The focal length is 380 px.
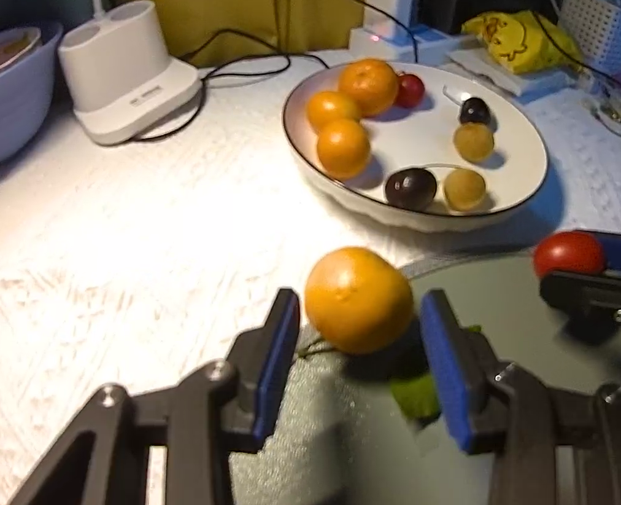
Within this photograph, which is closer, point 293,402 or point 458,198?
point 293,402

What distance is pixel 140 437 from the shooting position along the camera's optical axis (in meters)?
0.075

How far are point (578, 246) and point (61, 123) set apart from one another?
37.8cm

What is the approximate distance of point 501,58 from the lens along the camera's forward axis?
302 millimetres

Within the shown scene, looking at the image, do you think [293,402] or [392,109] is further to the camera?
[392,109]

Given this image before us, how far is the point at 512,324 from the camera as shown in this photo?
0.163 meters

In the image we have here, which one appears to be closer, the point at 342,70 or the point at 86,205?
the point at 86,205

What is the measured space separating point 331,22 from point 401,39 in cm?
7.6

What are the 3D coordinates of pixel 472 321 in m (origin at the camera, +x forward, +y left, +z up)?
(0.165, -0.076, -0.034)

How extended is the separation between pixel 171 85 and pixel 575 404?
313 millimetres

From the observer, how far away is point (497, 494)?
0.163ft

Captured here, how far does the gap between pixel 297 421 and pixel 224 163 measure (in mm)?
166

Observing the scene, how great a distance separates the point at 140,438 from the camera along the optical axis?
0.247ft

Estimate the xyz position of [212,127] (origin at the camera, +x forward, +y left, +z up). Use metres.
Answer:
(0.263, 0.075, 0.091)

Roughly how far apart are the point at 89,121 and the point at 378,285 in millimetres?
258

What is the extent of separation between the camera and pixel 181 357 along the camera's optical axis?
156 millimetres

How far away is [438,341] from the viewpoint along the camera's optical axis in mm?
97

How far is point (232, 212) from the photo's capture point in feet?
0.691

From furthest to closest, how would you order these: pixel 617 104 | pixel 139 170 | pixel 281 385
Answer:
pixel 617 104 > pixel 139 170 > pixel 281 385

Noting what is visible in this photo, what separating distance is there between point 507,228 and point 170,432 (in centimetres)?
20.8

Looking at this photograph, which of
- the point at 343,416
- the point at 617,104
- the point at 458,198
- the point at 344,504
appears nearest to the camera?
the point at 344,504

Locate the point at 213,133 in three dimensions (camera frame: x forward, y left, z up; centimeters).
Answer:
(25.9, 7.3, 8.5)

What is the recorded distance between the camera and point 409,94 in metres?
0.262
